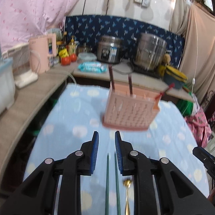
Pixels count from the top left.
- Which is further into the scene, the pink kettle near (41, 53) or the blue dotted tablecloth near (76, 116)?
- The pink kettle.
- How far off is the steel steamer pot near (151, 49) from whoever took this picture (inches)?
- Roughly 26.5 inches.
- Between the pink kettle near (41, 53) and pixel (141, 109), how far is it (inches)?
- Roughly 24.1 inches.
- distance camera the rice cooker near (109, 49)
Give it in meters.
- Roughly 0.771 meters.
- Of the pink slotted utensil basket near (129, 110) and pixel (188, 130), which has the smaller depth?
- The pink slotted utensil basket near (129, 110).
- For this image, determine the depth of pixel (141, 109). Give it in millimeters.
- Roughly 301 millimeters.
